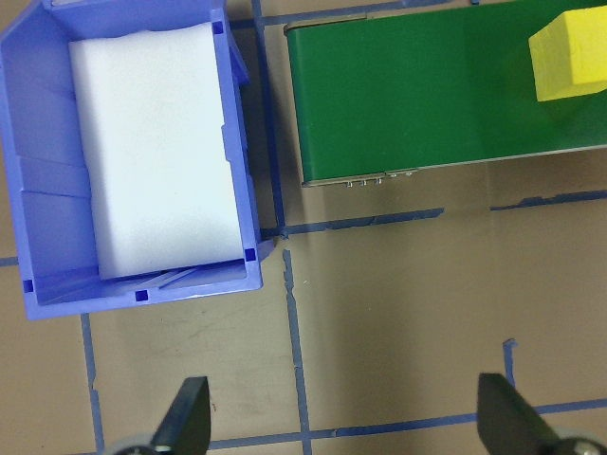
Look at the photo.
1. For this image, determine the depth of pixel (139, 215). [metres] Format: JSON
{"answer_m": 0.474}
2. Estimate the distance between the camera and pixel (128, 100). [metres] Format: JSON
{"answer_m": 0.473}
3. Please tell me the depth of pixel (431, 148) as seen from the camera. [metres] Format: JSON
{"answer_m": 0.424}
4. Depth estimate for pixel (450, 382), please. [metres] Format: JSON
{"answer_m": 0.498}
5. Looking at this photo, what's the depth of pixel (546, 389), in metres? Format: JSON
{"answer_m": 0.495}
6. What's the distance to pixel (88, 108) from the camera position, in metres? Format: JSON
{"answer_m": 0.474}
